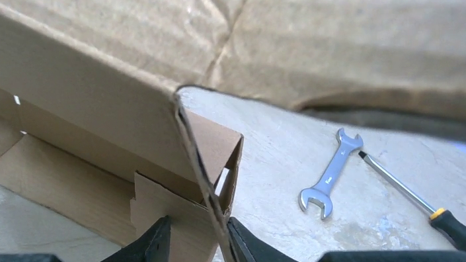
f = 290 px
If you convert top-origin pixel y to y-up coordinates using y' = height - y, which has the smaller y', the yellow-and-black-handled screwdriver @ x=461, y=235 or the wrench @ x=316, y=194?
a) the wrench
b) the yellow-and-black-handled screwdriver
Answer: b)
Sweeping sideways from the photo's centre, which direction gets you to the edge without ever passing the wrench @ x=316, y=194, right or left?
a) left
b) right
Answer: a)
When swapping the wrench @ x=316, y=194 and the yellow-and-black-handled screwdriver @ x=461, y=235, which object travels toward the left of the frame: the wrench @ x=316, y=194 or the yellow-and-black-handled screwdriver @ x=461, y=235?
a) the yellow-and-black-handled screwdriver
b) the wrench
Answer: a)
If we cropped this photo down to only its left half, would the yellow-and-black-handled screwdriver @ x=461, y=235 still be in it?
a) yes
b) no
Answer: b)
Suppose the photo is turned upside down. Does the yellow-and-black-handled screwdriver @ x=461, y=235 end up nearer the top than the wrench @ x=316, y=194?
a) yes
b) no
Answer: a)
